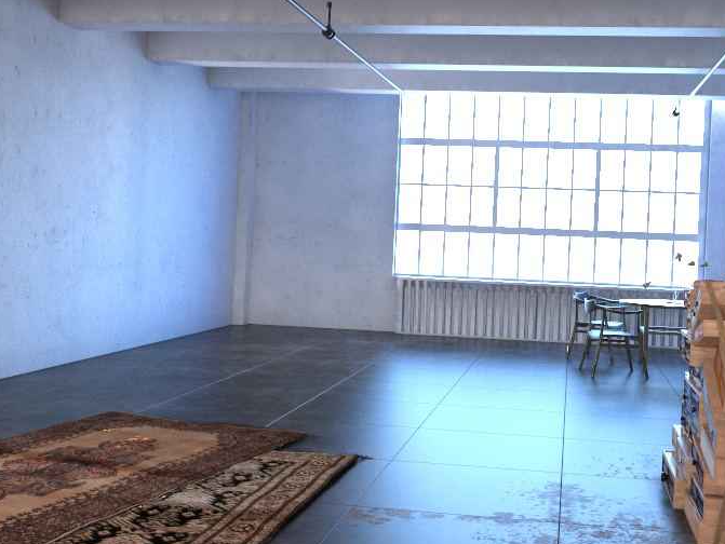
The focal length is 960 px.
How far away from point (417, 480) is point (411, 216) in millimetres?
9237

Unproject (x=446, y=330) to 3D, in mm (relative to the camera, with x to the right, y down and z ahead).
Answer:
(1268, 882, 14331)

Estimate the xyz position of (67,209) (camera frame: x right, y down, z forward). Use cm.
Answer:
(-303, -64, 1010)

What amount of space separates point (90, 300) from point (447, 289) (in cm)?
558

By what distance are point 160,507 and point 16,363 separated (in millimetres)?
4900

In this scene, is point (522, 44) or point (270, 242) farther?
point (270, 242)

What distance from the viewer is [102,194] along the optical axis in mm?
10796

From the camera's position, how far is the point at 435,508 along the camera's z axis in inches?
204

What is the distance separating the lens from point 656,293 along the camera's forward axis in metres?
13.9

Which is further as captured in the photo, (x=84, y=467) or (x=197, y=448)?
(x=197, y=448)

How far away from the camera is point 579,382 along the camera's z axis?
9.99 metres

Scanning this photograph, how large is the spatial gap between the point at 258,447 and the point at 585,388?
4393mm

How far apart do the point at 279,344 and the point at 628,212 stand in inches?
219

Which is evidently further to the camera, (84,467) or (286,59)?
(286,59)

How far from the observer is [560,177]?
14.2m

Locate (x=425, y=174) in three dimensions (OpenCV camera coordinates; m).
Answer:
(0.97, -1.51, 14.69)

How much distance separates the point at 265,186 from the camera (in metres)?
15.1

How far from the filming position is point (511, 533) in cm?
478

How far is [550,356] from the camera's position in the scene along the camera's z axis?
1219 centimetres

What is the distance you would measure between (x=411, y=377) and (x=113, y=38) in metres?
5.03

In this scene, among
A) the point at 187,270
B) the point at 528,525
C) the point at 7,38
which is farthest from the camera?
the point at 187,270

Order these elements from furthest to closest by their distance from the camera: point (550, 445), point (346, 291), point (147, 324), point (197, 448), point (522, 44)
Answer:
point (346, 291)
point (147, 324)
point (522, 44)
point (550, 445)
point (197, 448)

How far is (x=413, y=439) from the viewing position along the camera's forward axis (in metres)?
6.93
